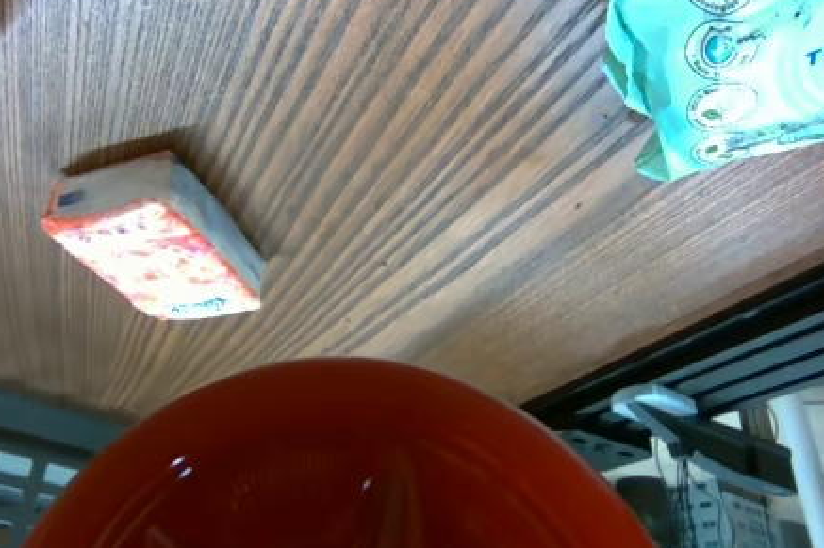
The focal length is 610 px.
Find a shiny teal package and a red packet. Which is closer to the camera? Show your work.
Shiny teal package: at (762, 70), depth ~ 13.3 cm
Red packet: at (138, 221), depth ~ 20.9 cm
Depths: 13.3 < 20.9
Closer: shiny teal package
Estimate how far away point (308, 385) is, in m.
0.075
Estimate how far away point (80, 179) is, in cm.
22.1
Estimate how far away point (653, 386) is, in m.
0.291
